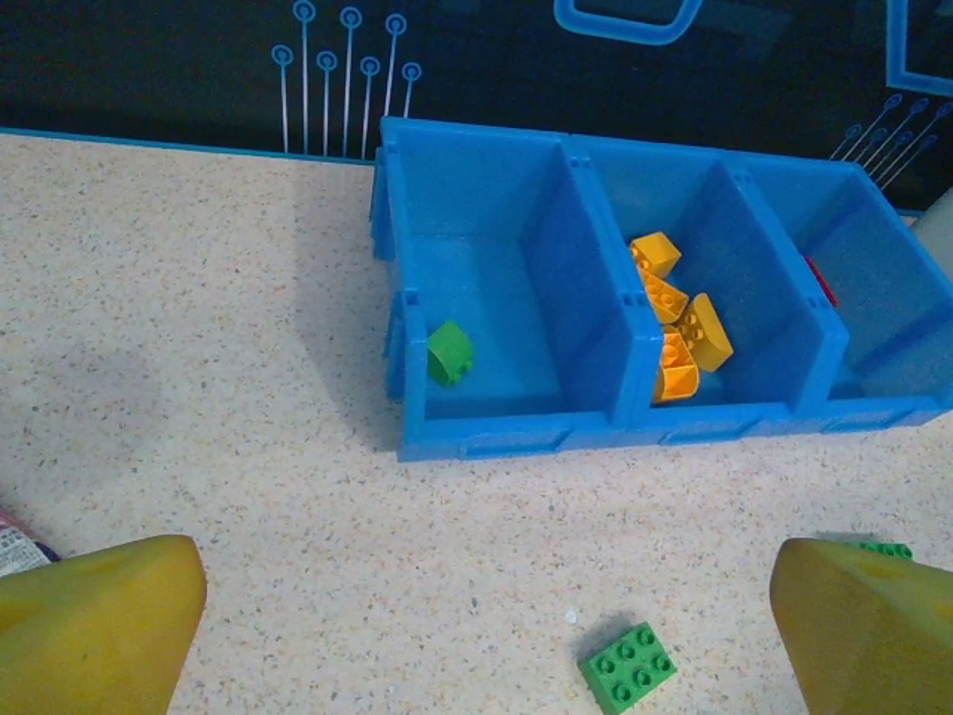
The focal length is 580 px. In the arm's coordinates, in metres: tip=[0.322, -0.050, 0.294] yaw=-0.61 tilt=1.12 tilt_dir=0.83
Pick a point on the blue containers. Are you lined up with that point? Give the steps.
Blue containers: at (492, 437)
Where the gripper would land if lowered vertically: (358, 712)
Gap right in the picture ≈ 0.062 m
Gap up in the picture ≈ 0.150 m
Picture right, in the arm's axes = (cos(yaw), sin(yaw)) = (cos(-0.61), sin(-0.61)) = (0.820, -0.573)
Picture up, in the arm's axes = (-sin(yaw), cos(yaw)) = (0.573, 0.820)
Move = gap right × picture right + gap up × picture up = 0.062 × (0.820, -0.573) + 0.150 × (0.573, 0.820) = (0.137, 0.087) m
Target = tip + move = (0.322, -0.050) + (0.137, 0.087) = (0.459, 0.037) m
Distance to move = √(0.137² + 0.087²) = 0.162 m
Lined up (within 0.02 m)? 0.162 ≥ 0.02, so no
